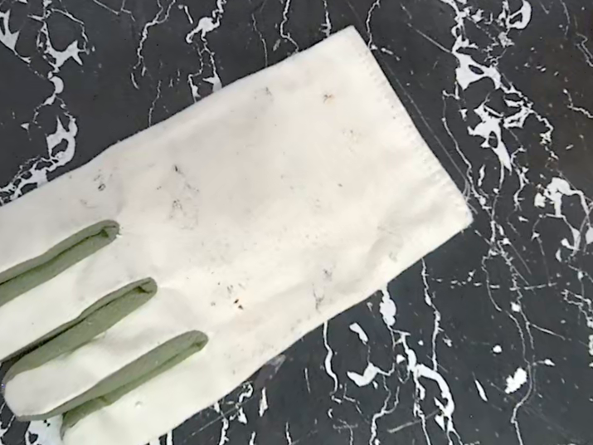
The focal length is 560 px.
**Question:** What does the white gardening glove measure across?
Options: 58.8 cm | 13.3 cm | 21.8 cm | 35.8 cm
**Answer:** 13.3 cm

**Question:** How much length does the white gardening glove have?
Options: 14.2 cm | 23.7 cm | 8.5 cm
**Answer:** 23.7 cm

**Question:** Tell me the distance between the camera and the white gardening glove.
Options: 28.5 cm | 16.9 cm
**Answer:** 28.5 cm

